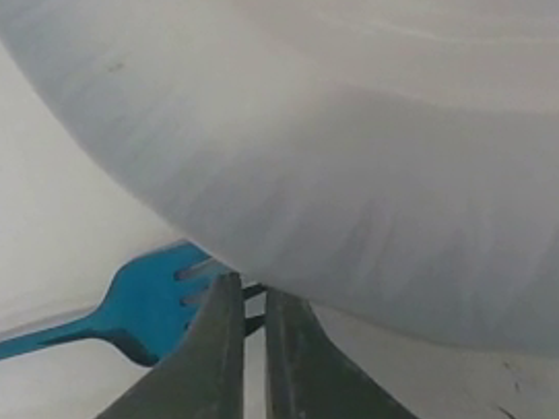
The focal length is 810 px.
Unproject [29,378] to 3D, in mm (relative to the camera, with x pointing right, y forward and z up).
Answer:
(-62, 199, -42)

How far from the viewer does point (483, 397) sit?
0.15m

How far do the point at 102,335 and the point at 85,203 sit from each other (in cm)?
3.1

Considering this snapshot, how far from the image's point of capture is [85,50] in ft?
0.45

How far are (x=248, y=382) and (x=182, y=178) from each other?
0.05m

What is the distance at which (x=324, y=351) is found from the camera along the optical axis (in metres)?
0.10

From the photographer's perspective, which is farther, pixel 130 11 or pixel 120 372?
pixel 120 372

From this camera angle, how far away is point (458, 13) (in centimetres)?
13.3

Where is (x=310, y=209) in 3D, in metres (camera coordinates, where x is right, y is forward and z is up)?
(0.005, 0.129, 0.000)

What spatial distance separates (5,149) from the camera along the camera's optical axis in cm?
19.1

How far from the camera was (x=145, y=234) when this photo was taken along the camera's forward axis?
178 millimetres

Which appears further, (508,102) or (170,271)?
(170,271)

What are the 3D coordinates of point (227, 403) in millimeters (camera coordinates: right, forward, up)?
(-6, 89, -21)

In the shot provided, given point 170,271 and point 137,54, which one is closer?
point 137,54

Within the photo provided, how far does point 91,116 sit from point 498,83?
0.222 feet

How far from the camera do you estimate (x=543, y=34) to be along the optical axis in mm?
128

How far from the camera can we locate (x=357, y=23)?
0.455 ft

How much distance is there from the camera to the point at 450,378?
154 millimetres

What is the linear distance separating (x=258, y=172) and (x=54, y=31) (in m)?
0.04

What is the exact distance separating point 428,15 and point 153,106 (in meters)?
0.05
